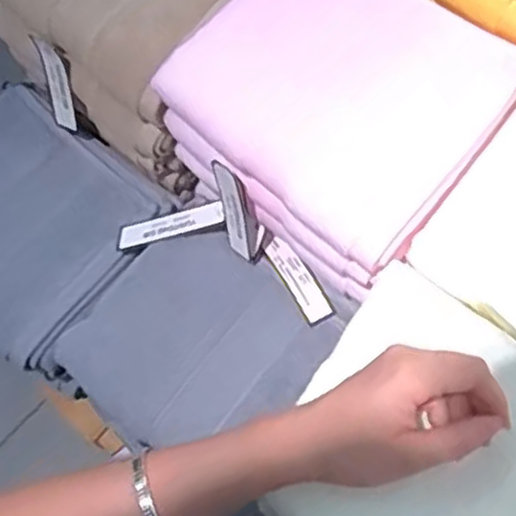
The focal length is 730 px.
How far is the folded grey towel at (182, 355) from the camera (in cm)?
54.3
